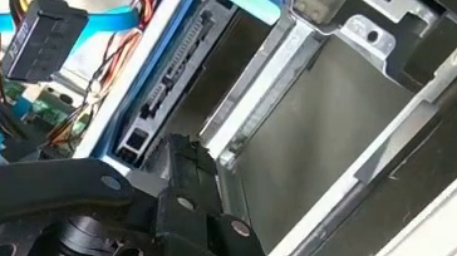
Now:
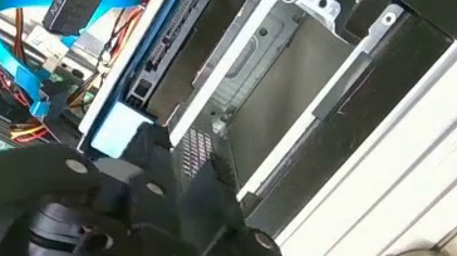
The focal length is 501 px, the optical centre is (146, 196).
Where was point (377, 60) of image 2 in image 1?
[444, 112]
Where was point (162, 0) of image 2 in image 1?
[163, 25]
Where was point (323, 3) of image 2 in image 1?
[373, 36]
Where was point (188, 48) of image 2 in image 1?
[195, 90]
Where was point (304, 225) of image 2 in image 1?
out of view
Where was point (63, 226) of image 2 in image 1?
moved
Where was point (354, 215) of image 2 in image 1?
hidden
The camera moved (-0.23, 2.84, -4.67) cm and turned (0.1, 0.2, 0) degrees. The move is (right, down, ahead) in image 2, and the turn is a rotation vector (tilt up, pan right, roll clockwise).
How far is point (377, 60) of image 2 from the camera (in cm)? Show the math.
Match in image 1: (444, 112)
Lens distortion: small
Without the rotation = (444, 112) rotated by (-0.1, -0.2, 0) degrees = (442, 113)
Shift in x = 442 - 377 = 65 px
Pixels from centre = 442 - 146 = 296 px
Depth = (focal length · move right - pixels from centre · move ahead) / shift = (501 · (-0.23) - 296 · (-4.67)) / 65 = (-115.23 - (-1382.32)) / 65 = 1267.09 / 65 = 19.5 cm
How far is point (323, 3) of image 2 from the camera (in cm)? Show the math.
Match in image 1: (373, 36)
Lens distortion: small
Without the rotation = (373, 36) rotated by (-0.1, -0.2, 0) degrees = (371, 37)
Shift in x = 371 - 323 = 48 px
Pixels from centre = 371 - 146 = 225 px
Depth = (focal length · move right - pixels from centre · move ahead) / shift = (501 · (-0.23) - 225 · (-4.67)) / 48 = (-115.23 - (-1050.75)) / 48 = 935.52 / 48 = 19.5 cm
